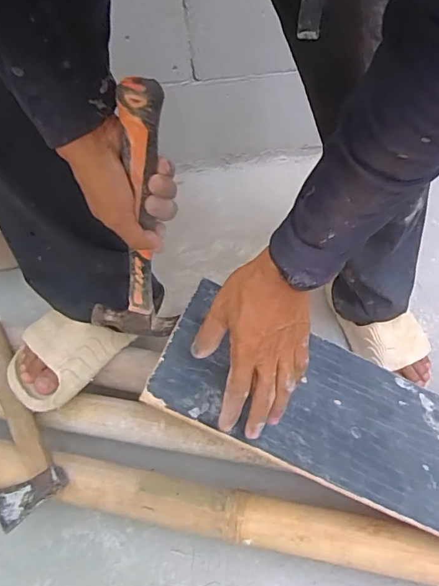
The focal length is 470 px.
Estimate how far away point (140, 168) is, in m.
0.475
